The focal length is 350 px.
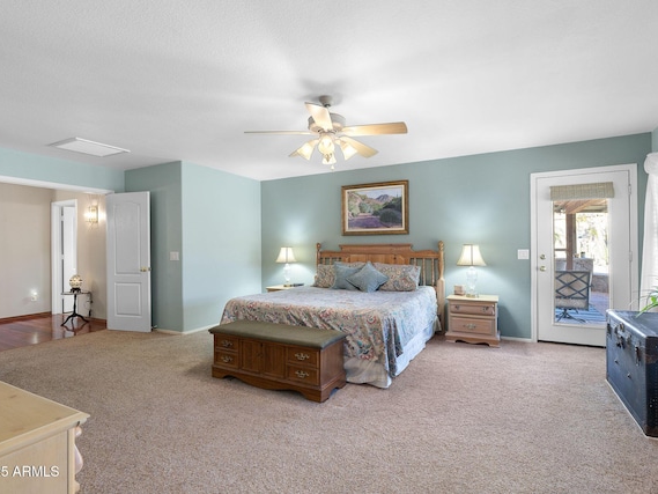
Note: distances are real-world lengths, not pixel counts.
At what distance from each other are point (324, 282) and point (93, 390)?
2843mm

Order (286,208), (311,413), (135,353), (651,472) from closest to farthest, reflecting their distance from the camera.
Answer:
(651,472) < (311,413) < (135,353) < (286,208)

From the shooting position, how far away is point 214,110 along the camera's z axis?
3.26 m

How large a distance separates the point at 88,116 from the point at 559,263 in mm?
5428

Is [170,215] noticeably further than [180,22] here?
Yes

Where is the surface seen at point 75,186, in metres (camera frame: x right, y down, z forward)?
(-3.64, -0.87, 5.17)

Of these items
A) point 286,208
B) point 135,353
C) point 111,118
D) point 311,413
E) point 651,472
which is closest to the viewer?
point 651,472

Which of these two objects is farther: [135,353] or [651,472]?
[135,353]

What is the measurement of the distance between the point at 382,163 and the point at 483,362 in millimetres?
3119

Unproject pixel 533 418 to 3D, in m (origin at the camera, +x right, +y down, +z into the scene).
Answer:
(1.48, 1.23, 2.42)

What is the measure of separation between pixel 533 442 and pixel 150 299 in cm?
515

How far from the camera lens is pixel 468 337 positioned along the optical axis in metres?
4.25

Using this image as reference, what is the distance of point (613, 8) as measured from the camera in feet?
5.95

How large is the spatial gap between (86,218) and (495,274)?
7036mm

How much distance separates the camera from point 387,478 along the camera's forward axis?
185 cm

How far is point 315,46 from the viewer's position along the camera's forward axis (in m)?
2.20

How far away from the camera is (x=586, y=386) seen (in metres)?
2.90

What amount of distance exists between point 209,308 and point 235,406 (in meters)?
3.04

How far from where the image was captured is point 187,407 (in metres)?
2.75

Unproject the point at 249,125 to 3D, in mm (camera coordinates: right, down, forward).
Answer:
(-821, -1262, 3638)

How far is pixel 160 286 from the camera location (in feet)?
17.6

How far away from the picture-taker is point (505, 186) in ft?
14.8

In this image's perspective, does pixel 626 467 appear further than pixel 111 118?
No
